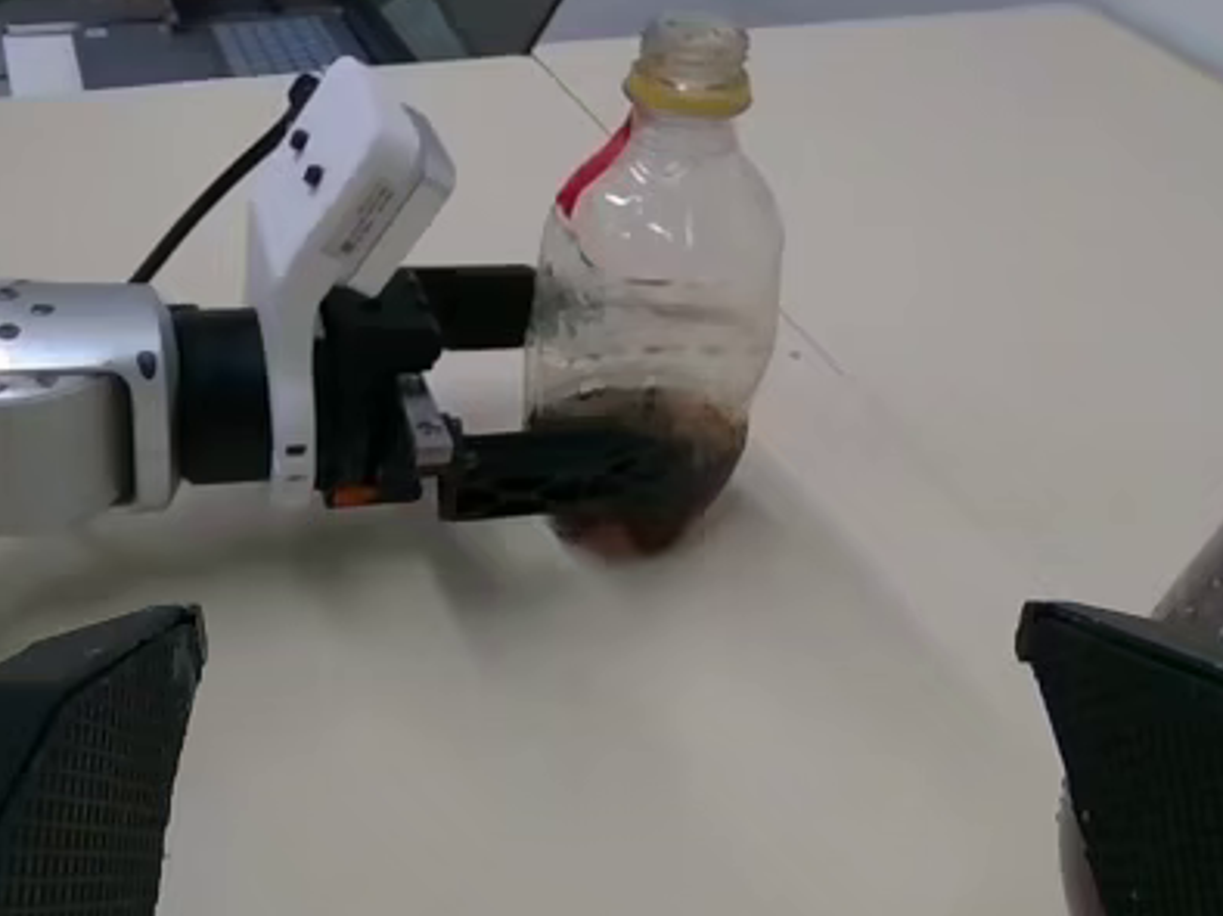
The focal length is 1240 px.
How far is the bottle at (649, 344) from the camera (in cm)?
35.2
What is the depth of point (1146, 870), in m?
0.085
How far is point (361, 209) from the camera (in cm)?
28.1
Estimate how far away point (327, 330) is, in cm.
30.8
